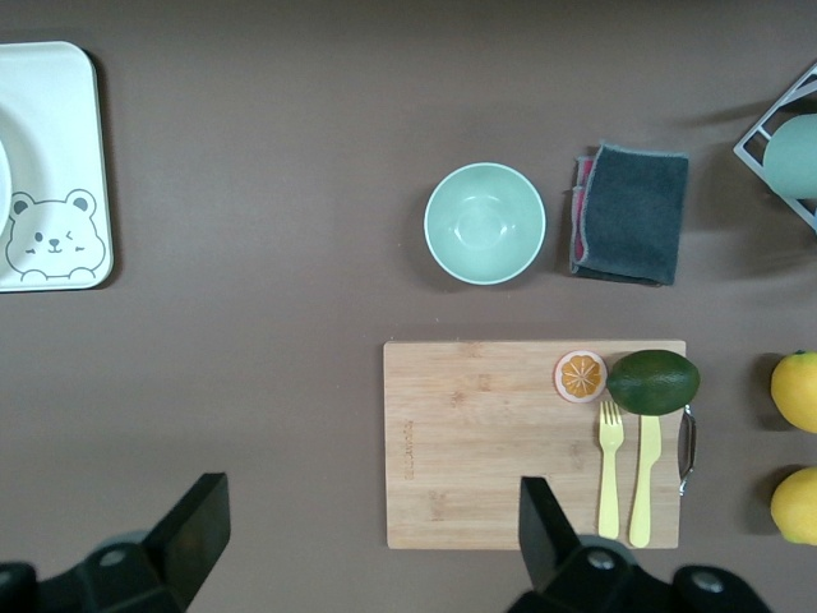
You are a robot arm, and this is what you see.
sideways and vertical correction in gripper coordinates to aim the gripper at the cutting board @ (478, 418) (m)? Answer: Right by 0.088 meters, down by 0.106 meters.
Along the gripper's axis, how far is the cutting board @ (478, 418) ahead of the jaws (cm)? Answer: Roughly 37.4 centimeters.
